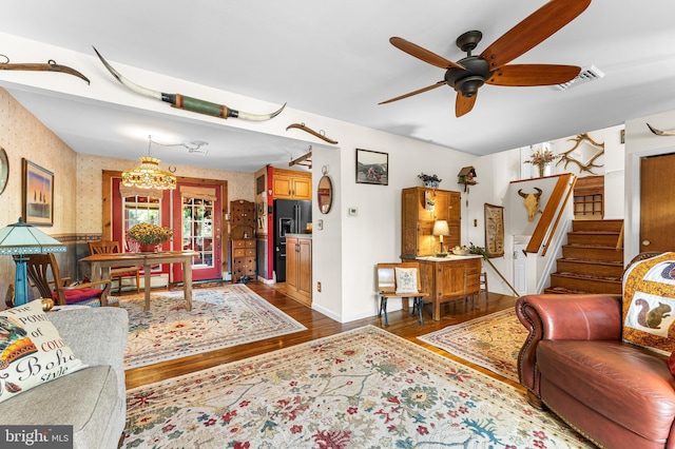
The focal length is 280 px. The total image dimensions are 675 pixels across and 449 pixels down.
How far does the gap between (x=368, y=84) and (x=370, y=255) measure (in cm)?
205

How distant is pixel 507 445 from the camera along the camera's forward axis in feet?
4.87

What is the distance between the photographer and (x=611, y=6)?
1622 mm

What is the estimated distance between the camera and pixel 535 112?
314 cm

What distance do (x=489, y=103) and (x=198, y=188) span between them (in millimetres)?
5422

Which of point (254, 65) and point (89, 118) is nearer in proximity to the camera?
point (254, 65)

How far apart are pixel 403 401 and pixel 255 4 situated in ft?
8.64

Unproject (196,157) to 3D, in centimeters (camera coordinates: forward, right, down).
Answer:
(503, -254, -121)

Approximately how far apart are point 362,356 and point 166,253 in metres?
3.10

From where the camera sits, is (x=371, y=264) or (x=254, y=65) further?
(x=371, y=264)

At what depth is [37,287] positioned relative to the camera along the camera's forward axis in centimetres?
258

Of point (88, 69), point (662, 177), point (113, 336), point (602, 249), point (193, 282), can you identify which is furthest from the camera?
point (193, 282)

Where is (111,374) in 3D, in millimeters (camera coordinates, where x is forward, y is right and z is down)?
(1331, -1082, 719)

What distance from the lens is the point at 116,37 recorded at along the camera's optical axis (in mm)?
1879

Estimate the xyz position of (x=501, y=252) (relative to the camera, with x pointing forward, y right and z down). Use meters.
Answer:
(5.29, 3.12, 0.53)

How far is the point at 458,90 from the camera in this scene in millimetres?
1838

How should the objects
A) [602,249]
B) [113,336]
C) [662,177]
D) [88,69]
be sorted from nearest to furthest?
[113,336] < [88,69] < [662,177] < [602,249]

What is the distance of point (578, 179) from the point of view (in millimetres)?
6289

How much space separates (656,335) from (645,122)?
3014 mm

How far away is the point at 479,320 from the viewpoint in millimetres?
3439

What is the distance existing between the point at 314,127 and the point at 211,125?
1119 millimetres

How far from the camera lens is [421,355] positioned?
8.21ft

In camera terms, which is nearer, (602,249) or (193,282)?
(602,249)
